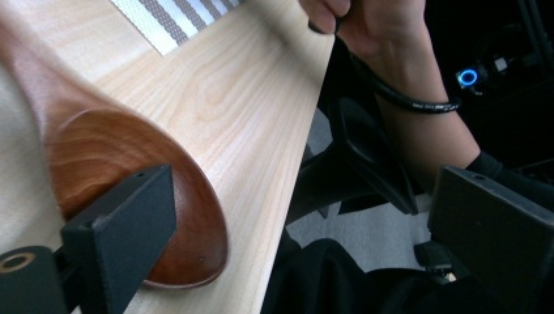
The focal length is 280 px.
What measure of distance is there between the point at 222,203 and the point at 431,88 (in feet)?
0.752

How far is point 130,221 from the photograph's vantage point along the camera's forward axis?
0.205ft

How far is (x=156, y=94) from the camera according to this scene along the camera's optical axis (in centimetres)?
11.9

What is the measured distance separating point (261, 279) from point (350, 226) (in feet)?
4.604

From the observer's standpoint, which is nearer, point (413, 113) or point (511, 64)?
point (413, 113)

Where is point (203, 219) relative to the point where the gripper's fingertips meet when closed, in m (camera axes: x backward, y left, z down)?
(0.018, 0.035, 0.013)

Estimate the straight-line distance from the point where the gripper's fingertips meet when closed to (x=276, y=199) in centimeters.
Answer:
4.6

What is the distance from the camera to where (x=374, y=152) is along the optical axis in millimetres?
333

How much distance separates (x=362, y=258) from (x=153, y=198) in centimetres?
151.3

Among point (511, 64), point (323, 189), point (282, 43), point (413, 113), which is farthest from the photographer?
point (511, 64)

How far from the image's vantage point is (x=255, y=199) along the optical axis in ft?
0.468

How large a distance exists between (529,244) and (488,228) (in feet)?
0.036

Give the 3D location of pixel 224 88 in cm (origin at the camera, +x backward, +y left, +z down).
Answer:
(-15.6, 2.9, -3.8)

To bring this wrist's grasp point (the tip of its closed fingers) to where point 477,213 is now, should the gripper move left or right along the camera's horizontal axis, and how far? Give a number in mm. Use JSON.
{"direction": "right", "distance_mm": 48}

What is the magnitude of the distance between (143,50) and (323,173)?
11.81 inches

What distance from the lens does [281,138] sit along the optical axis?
18.3cm

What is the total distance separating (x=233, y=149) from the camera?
143 millimetres

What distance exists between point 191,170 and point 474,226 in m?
0.089

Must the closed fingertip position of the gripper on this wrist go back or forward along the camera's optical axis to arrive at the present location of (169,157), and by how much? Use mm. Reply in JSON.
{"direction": "back", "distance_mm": 22}

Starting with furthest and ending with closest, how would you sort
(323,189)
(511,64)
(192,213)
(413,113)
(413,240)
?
(413,240), (511,64), (323,189), (413,113), (192,213)

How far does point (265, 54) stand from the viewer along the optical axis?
8.24 inches

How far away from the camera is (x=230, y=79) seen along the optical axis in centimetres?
16.5

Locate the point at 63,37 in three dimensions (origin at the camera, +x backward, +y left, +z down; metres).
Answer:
(-0.098, 0.074, -0.042)

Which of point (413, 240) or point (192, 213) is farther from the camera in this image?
point (413, 240)

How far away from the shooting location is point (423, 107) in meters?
0.269

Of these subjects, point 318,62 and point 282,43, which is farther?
point 318,62

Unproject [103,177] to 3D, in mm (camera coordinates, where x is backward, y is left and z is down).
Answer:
(-74, 46, 5)
